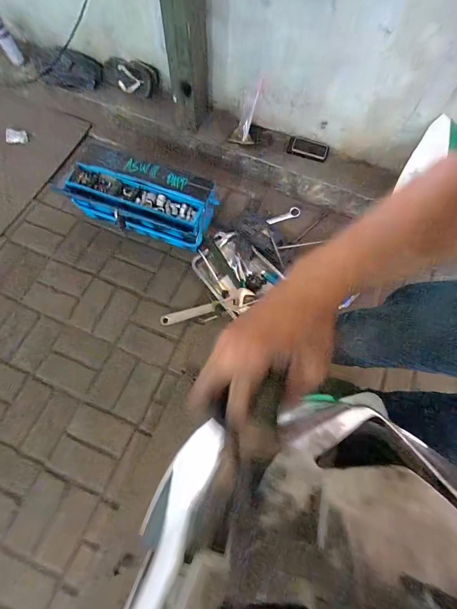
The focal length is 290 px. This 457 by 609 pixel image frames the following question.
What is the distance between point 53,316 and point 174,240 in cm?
55.8

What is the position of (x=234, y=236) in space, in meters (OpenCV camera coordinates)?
(0.026, -0.293, 1.223)

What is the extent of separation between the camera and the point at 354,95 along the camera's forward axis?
1.067 m

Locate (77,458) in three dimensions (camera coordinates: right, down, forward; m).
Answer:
(-0.492, 0.501, 0.929)

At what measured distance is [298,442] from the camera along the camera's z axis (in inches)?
12.18

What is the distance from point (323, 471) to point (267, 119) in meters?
1.402

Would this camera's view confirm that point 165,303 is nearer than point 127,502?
No

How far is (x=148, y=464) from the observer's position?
932 mm

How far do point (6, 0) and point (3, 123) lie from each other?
1.629 feet

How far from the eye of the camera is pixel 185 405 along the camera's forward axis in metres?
0.993

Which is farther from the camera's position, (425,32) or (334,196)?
(334,196)

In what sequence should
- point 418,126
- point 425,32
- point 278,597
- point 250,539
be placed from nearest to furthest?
point 278,597, point 250,539, point 425,32, point 418,126

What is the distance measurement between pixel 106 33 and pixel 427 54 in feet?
4.116

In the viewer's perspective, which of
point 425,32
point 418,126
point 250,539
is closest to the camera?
point 250,539

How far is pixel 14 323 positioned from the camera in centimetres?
108.7

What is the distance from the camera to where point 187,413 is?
0.986 metres

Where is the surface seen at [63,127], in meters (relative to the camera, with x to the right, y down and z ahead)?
(-0.893, -0.958, 1.545)

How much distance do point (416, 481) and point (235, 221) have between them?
1.121 m

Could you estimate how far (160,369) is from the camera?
3.432 ft

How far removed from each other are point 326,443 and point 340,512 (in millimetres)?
69

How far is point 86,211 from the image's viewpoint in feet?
3.841

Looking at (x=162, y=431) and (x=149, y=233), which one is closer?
(x=162, y=431)

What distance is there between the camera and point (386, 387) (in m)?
0.894
